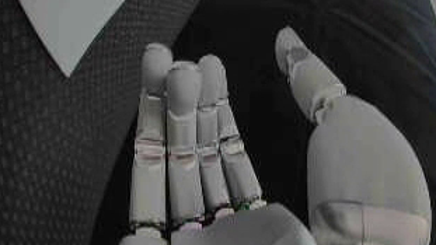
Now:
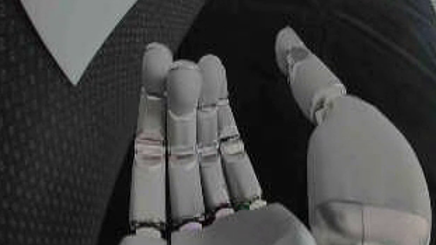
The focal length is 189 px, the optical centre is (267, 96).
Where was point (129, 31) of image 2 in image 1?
[124, 23]
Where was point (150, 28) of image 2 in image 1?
[146, 22]
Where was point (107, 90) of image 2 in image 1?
[101, 82]
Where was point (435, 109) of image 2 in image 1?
[434, 110]
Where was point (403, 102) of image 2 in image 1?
[401, 102]
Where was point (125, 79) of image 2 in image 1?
[120, 72]
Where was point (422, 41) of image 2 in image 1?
[422, 41]
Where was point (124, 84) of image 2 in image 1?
[118, 77]
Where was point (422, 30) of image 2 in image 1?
[422, 30]
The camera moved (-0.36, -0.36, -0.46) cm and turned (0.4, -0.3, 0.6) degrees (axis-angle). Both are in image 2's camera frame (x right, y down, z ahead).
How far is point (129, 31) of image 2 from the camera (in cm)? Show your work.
Match in image 1: (124, 23)
Lens distortion: too large to triangulate
Estimated depth ≈ 17.9 cm
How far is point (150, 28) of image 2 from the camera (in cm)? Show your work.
Match in image 1: (146, 22)
Lens distortion: too large to triangulate
Estimated depth ≈ 21.9 cm
